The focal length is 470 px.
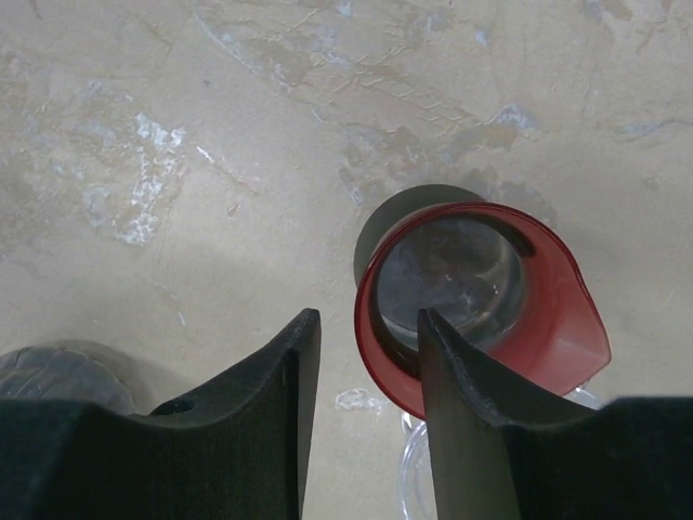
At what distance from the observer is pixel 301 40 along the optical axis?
263mm

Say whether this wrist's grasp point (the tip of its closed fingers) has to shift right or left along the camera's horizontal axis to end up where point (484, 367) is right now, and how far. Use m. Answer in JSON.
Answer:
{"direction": "right", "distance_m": 0.021}

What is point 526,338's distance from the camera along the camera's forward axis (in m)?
0.169

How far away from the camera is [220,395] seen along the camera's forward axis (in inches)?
3.11

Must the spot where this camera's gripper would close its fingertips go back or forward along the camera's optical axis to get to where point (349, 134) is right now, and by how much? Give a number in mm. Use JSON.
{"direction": "forward", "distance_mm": 118}

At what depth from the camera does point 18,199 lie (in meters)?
0.289

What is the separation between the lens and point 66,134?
28.1 cm

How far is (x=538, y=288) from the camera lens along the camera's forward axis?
16.5 cm

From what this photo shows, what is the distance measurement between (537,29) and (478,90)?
0.045 m

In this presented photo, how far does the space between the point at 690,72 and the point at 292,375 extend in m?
0.281

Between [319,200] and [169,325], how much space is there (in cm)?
11.9

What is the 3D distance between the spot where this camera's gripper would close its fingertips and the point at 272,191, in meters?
0.147

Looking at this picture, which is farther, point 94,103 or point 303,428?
point 94,103

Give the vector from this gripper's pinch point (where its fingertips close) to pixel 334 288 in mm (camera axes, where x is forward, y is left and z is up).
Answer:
(130, 14, 1)

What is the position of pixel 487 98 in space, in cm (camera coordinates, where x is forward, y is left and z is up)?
(25.8, -7.9, 9.0)

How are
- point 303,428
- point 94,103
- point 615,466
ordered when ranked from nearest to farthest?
point 615,466 < point 303,428 < point 94,103

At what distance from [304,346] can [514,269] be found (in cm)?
18.9

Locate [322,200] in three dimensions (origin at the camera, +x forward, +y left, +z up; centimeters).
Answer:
(27.3, 1.4, 3.4)

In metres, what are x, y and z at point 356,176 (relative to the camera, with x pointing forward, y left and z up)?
(0.270, -0.006, 0.048)

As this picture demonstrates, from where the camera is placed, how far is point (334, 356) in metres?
0.284

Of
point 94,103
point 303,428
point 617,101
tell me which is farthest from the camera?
point 94,103

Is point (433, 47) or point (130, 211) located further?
point (130, 211)

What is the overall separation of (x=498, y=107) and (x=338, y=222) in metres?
0.110

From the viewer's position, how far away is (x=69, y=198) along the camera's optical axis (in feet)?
0.938

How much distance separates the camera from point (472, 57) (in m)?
0.256

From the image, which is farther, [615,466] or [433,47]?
[433,47]

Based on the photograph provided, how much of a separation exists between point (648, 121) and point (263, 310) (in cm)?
24.4
